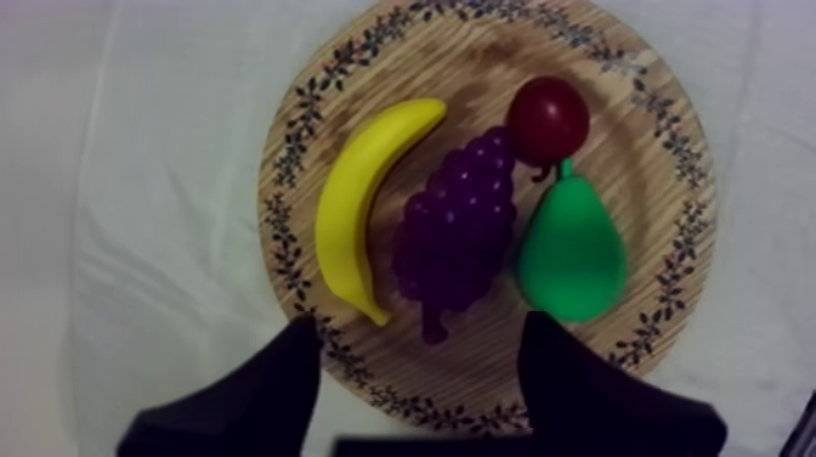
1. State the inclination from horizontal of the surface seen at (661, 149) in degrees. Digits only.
7
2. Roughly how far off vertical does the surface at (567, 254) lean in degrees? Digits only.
73
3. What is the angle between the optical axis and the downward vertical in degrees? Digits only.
16
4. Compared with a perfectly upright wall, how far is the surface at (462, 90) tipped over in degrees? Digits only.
90
